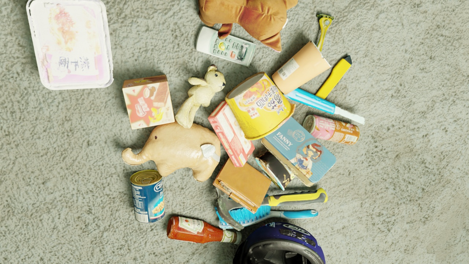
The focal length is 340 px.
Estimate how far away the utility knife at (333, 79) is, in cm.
86.4
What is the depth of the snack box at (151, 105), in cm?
73.7
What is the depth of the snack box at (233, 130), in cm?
81.9
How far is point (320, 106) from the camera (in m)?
0.852
